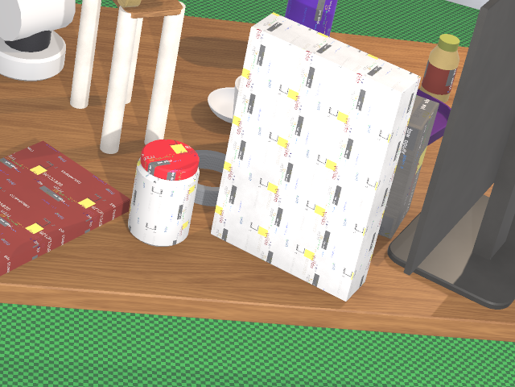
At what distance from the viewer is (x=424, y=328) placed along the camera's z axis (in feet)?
5.96

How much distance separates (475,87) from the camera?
1.57 meters

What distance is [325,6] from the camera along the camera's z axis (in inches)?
86.15

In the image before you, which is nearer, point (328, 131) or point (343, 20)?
point (328, 131)

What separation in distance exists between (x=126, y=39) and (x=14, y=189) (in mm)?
233

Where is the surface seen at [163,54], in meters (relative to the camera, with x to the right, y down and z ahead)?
(-0.120, -0.178, 1.923)

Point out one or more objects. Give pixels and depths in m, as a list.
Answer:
- jar (163, 193): 1.774 m

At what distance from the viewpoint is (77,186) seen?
1866 millimetres

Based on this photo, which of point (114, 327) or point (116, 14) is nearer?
point (116, 14)

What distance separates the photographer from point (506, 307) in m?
1.84

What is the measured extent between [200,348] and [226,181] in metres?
1.18

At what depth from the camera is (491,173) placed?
5.989 ft

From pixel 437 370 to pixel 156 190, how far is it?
1.38 meters

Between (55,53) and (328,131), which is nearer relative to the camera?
(328,131)

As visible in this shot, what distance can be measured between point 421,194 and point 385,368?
103.0 cm

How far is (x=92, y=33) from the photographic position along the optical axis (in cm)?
198.7

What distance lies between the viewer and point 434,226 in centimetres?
167.5

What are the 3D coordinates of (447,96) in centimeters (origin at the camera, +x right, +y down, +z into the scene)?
(28.4, -14.5, 223.9)
